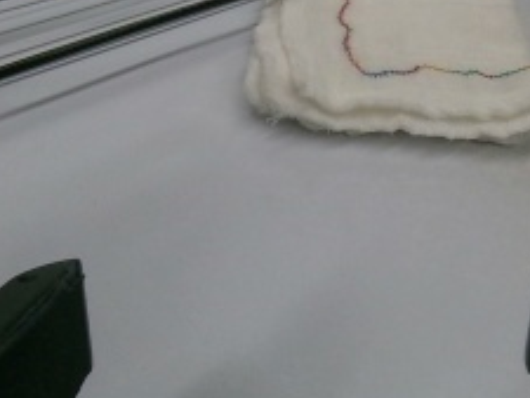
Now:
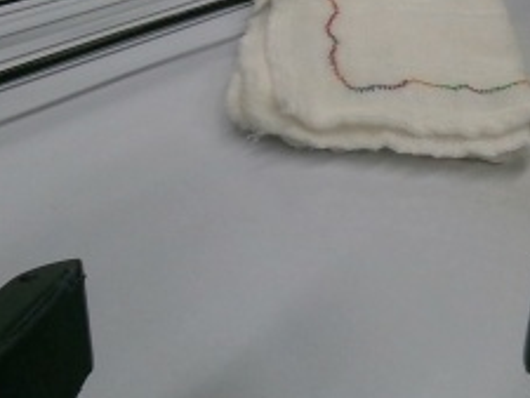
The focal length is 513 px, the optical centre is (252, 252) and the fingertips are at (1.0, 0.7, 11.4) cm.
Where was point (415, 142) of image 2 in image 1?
[429, 124]
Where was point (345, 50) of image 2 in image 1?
[358, 37]
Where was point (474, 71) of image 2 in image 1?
[483, 57]
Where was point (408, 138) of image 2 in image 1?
[422, 120]
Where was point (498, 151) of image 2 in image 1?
[509, 133]
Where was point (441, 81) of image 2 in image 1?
[452, 66]
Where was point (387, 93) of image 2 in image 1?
[400, 78]
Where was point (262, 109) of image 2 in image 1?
[281, 93]
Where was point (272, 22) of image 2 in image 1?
[285, 11]
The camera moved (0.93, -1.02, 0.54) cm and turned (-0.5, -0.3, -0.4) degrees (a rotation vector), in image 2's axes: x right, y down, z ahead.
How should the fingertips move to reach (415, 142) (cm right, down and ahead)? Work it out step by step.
Same point in image 1: (429, 124)
Lens distortion: small
Without the rotation = (429, 124) rotated by (0.5, 0.3, 0.4) degrees = (433, 120)
Shift in y = 120 - 142 = -22 px
Pixels from centre = 120 - 252 = -132 px
Depth = (focal length * move down - pixels from centre * move ahead) / shift = (513 * (-1.02) - (-132) * 0.54) / (-22) = (-523.26 - (-71.28)) / (-22) = -451.98 / (-22) = 20.5 cm
Right of the camera = (x - centre x) * depth / focal length = (415 - 252) * 20.5 / 513 = 6.5 cm
Down from the camera = (y - centre y) * depth / focal length = (142 - 252) * 20.5 / 513 = -4.4 cm
Offset = (right, down, depth) - fingertips = (6.5, -4.4, 20.5) - (1.0, 0.7, 11.4) = (5.5, -5.1, 9.1) cm
Between the fingers? no
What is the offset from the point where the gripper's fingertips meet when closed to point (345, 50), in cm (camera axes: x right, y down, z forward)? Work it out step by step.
Same point in image 1: (358, 37)
Lens distortion: small
Without the rotation = (358, 37) rotated by (0.5, 0.3, 0.4) degrees = (363, 32)
Shift in x = 363 - 345 = 18 px
Pixels from centre = 363 - 252 = 111 px
Depth = (focal length * move right - pixels from centre * move ahead) / shift = (513 * 0.93 - 111 * 0.54) / 18 = (477.09 - 59.94) / 18 = 417.15 / 18 = 23.2 cm
Right of the camera = (x - centre x) * depth / focal length = (345 - 252) * 23.2 / 513 = 4.2 cm
Down from the camera = (y - centre y) * depth / focal length = (50 - 252) * 23.2 / 513 = -9.1 cm
Offset = (right, down, depth) - fingertips = (4.2, -9.1, 23.2) - (1.0, 0.7, 11.4) = (3.2, -9.8, 11.8) cm
Between the fingers? no
